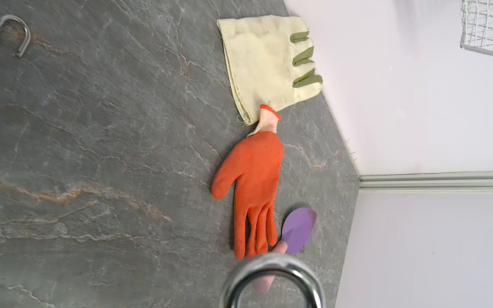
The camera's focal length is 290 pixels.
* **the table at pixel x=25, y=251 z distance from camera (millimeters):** 220
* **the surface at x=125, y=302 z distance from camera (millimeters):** 270
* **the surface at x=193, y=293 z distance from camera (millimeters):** 330
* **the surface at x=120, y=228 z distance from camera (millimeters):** 275
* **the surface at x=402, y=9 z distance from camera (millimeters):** 508
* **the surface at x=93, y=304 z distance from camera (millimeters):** 249
